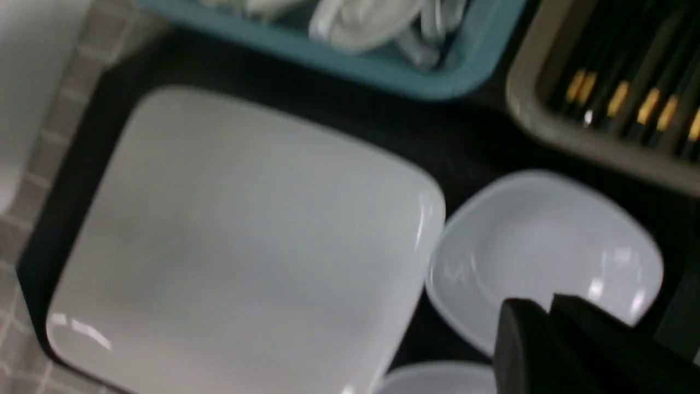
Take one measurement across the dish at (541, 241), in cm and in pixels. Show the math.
True span ≈ 13.5 cm
Opposite edges: (426, 281), (648, 233)
Span in pixels = √((648 - 426)² + (281 - 233)²) = 227 px
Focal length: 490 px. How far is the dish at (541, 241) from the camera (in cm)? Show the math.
Depth = focal length × true span / span in pixels = 490 × 13.5 / 227 = 29.1 cm
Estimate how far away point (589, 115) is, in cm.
29.8
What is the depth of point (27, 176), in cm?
37.8
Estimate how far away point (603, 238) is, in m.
0.307
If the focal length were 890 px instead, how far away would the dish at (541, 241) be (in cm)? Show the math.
Depth = focal length × true span / span in pixels = 890 × 13.5 / 227 = 52.9 cm
